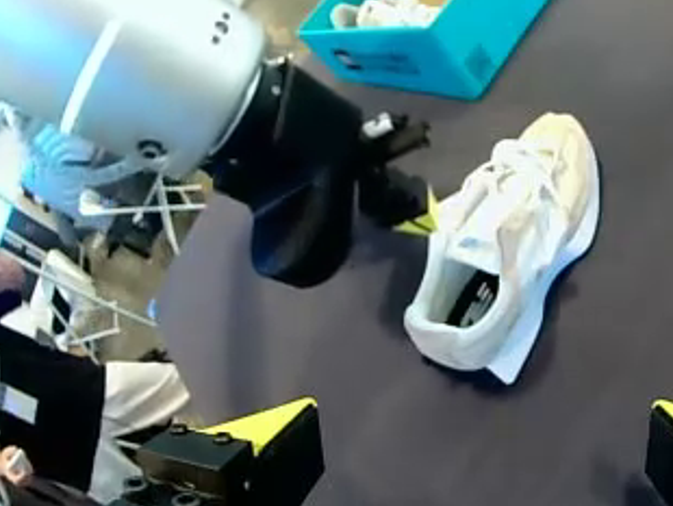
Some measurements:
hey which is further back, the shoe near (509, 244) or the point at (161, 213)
point at (161, 213)
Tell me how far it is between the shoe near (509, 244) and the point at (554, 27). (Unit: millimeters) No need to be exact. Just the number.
411
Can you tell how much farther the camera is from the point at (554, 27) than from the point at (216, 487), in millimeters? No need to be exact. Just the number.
474
